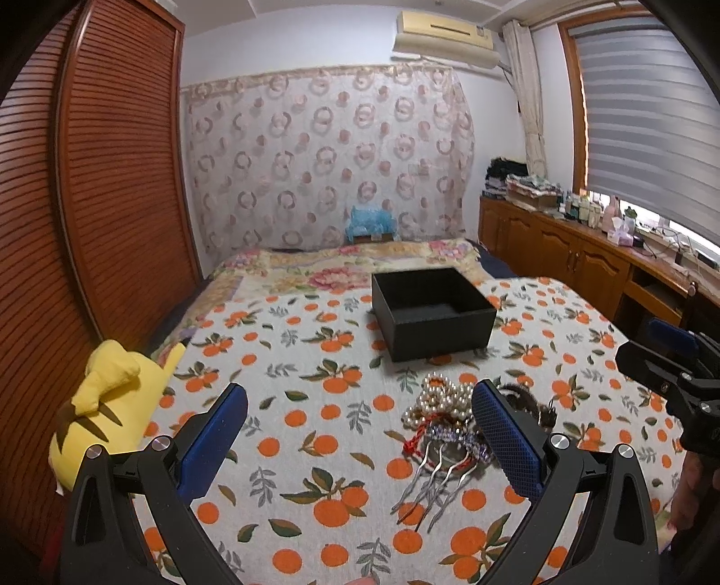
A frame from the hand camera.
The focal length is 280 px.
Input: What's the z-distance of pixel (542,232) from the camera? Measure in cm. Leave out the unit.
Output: 145.6
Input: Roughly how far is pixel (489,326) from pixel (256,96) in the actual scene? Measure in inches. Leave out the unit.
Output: 88.9
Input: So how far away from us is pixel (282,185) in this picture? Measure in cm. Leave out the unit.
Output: 193.8
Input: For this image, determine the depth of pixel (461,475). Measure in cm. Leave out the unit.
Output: 18.7
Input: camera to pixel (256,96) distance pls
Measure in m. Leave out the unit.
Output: 1.554
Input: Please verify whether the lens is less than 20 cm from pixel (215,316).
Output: No.
